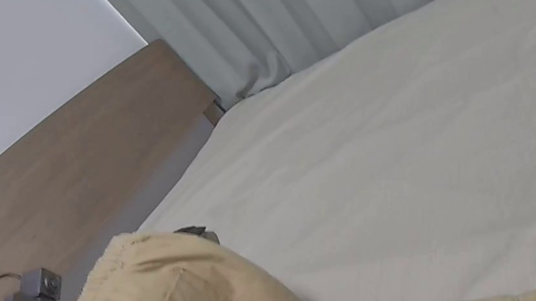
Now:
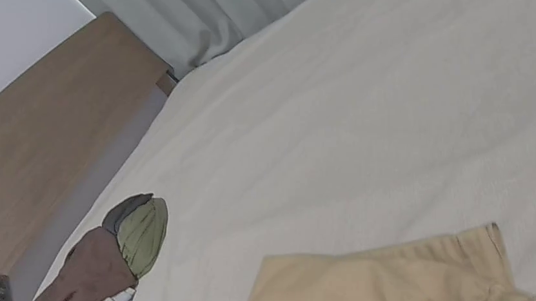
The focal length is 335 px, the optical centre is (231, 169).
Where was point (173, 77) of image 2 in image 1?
[220, 107]
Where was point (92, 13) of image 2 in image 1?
[144, 40]
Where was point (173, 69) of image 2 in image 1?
[221, 99]
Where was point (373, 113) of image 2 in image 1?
[434, 167]
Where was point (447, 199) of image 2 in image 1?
[507, 261]
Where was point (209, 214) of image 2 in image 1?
[265, 254]
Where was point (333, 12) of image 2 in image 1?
[385, 54]
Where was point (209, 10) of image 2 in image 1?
[259, 44]
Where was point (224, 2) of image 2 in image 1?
[275, 37]
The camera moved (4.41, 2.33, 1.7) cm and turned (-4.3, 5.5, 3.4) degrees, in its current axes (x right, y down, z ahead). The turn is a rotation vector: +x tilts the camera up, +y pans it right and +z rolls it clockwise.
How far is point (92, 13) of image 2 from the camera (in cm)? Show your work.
Match in image 1: (144, 40)
Lens distortion: too large to triangulate
Depth by eye ≈ 136.3 cm
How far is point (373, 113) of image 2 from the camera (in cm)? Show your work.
Match in image 1: (434, 167)
Lens distortion: too large to triangulate
Depth by eye ≈ 40.7 cm
